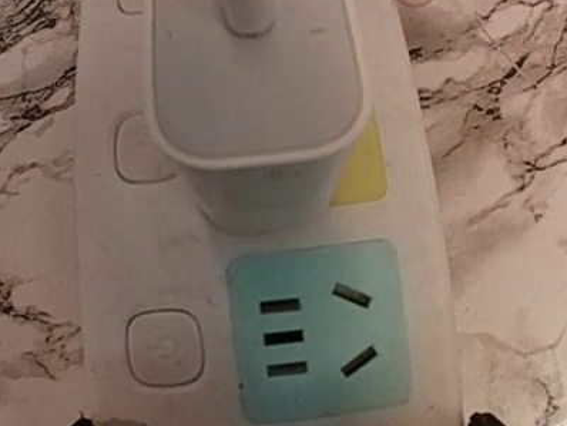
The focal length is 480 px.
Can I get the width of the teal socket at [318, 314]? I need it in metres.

About 0.034 m.

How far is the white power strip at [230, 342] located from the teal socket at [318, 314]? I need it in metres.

About 0.018 m.

